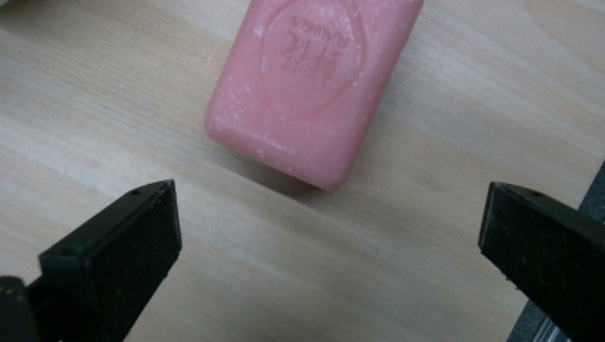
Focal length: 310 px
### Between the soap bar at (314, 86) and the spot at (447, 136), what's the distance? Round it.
Around 6 cm

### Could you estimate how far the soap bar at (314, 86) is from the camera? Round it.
Around 10 cm

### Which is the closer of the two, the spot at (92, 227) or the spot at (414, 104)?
The spot at (92, 227)

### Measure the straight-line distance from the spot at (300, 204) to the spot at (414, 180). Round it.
Around 5 cm

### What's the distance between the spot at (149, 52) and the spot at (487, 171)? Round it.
Around 15 cm

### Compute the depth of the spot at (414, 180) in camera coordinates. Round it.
Around 13 cm

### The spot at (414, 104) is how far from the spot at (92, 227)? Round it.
Around 12 cm

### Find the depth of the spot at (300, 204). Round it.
Around 13 cm

